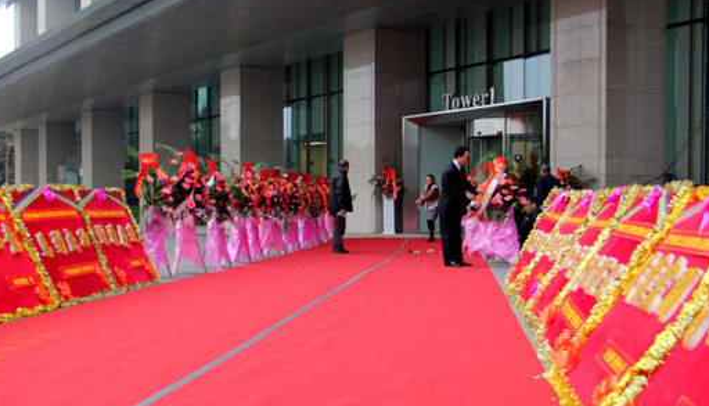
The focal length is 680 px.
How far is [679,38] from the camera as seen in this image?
1519 centimetres

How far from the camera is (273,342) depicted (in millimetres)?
4992

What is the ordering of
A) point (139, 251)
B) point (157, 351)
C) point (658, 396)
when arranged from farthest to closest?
1. point (139, 251)
2. point (157, 351)
3. point (658, 396)

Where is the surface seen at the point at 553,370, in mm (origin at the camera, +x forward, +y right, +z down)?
(3894, 1102, 933)

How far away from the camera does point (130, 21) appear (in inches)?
748

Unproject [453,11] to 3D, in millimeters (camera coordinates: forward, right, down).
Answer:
(18846, 2695, -5229)

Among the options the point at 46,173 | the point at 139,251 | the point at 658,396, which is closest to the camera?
the point at 658,396

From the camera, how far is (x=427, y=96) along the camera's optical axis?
2138 cm

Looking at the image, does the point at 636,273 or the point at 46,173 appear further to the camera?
the point at 46,173

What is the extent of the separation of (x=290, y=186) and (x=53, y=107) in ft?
81.2

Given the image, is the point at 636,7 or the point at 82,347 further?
the point at 636,7

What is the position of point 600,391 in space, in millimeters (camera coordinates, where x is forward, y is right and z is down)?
(2963, 1033, 794)

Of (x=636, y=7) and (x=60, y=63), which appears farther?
(x=60, y=63)

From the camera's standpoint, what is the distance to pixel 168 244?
14.9 metres

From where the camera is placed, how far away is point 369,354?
15.4ft

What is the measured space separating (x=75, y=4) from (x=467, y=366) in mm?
31962

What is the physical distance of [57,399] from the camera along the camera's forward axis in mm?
3559

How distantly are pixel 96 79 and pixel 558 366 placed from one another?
2651 centimetres

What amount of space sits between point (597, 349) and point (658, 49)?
43.3 feet

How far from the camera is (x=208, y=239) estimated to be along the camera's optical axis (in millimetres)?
10822

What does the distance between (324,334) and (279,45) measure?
18.2m

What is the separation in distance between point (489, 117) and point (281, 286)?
36.6 feet

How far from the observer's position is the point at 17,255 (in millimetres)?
6432
